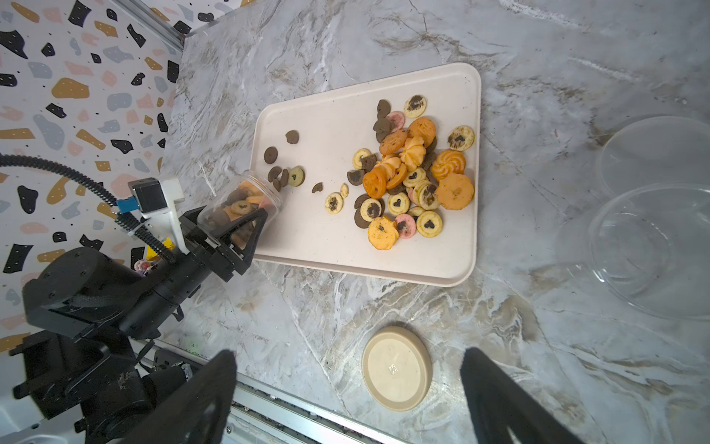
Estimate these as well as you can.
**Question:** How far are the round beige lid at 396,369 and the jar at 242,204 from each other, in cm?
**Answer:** 28.9 centimeters

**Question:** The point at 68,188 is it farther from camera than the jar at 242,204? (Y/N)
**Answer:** Y

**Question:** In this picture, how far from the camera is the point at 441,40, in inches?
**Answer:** 13.8 inches

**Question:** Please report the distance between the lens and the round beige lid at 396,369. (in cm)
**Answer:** 28.9 centimeters

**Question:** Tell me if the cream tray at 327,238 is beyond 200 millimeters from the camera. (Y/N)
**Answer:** Y

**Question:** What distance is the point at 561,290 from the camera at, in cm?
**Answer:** 25.1 centimeters

